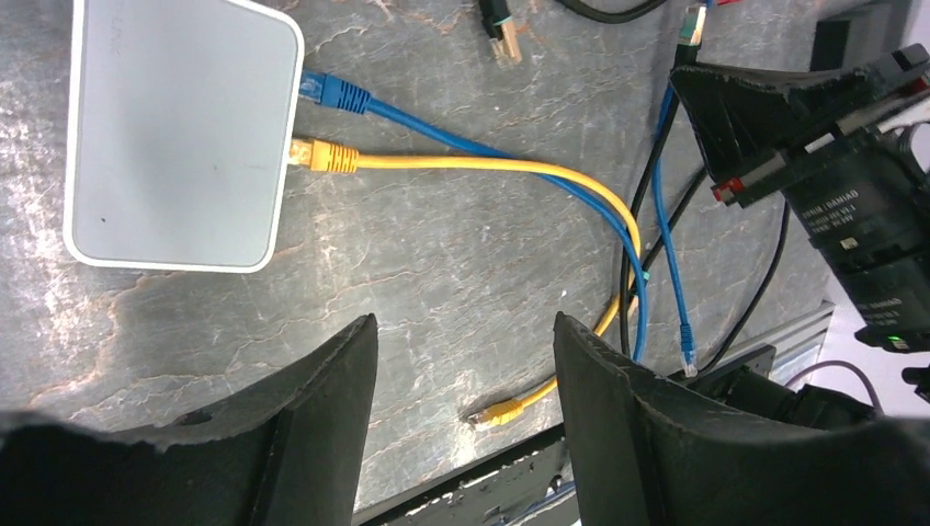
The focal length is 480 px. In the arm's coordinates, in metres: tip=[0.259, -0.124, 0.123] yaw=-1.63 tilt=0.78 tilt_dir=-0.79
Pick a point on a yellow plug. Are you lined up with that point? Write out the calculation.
Yellow plug: pixel (315, 153)
Spot straight below the gripper: (339, 238)
Error right in the image: about -0.012 m
Error up in the image: about 0.043 m
Image right, in the arm's axes = (cos(yaw), sin(yaw)) = (cos(-1.63), sin(-1.63)) = (-0.059, -0.998)
Image up, in the arm's axes = (-sin(yaw), cos(yaw)) = (0.998, -0.059)
Move = error right * image right + error up * image up = -0.012 * (-0.059, -0.998) + 0.043 * (0.998, -0.059) = (0.044, 0.009) m
New position = tip + move = (0.259, -0.124) + (0.044, 0.009) = (0.303, -0.115) m
Length of the move = sqrt(0.044^2 + 0.009^2) = 0.045 m
Lined up (within 0.02 m)? 0.045 >= 0.02, so no
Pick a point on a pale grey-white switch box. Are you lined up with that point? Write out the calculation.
Pale grey-white switch box: pixel (185, 66)
Spot straight below the gripper: (339, 238)
Error right in the image: about -0.058 m
Error up in the image: about 0.078 m
Image right, in the arm's axes = (cos(yaw), sin(yaw)) = (cos(-1.63), sin(-1.63)) = (-0.059, -0.998)
Image up, in the arm's axes = (-sin(yaw), cos(yaw)) = (0.998, -0.059)
Move = error right * image right + error up * image up = -0.058 * (-0.059, -0.998) + 0.078 * (0.998, -0.059) = (0.081, 0.053) m
New position = tip + move = (0.259, -0.124) + (0.081, 0.053) = (0.340, -0.071) m
Length of the move = sqrt(0.081^2 + 0.053^2) = 0.097 m
Lined up (within 0.02 m)? 0.097 >= 0.02, so no
